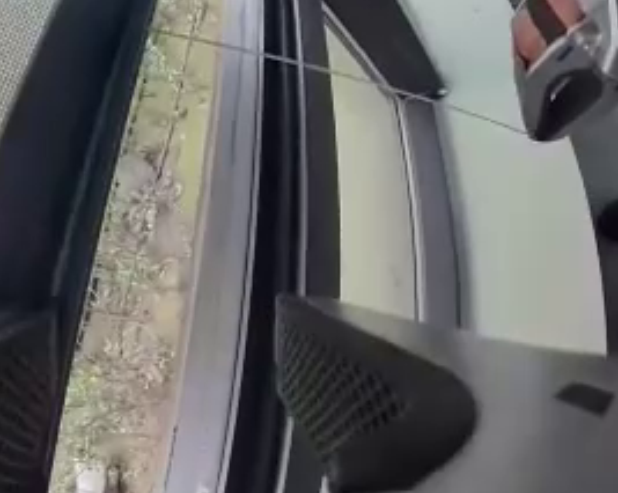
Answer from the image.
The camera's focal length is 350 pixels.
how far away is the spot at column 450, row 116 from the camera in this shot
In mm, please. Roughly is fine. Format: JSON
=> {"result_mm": 898}
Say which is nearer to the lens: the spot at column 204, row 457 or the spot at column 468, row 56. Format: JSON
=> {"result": "spot at column 204, row 457"}
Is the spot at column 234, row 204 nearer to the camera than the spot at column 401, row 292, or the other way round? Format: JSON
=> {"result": "spot at column 234, row 204"}
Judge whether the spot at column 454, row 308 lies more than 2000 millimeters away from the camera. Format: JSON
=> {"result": false}
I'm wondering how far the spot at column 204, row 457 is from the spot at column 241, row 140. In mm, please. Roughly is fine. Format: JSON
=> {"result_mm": 206}
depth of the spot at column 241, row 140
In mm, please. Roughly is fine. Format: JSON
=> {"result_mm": 240}
